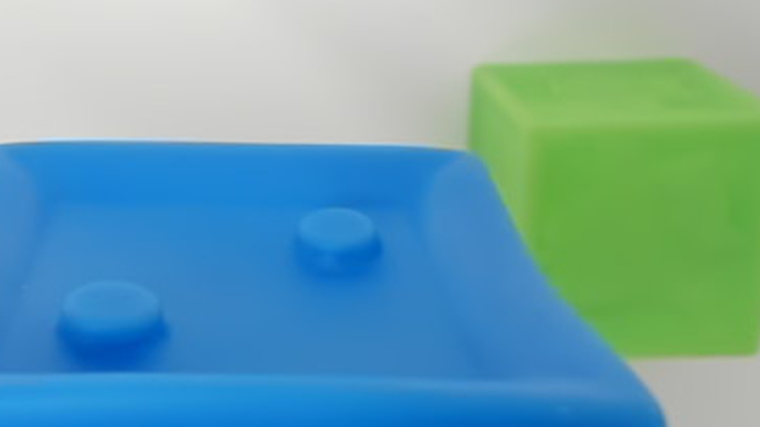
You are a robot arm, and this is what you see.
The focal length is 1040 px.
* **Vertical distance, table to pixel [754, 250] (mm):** 52
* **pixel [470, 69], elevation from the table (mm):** 0
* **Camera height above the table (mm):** 256
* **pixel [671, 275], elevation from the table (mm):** 51
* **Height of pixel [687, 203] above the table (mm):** 51
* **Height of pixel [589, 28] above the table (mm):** 0
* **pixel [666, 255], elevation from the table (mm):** 51
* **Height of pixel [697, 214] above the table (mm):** 52
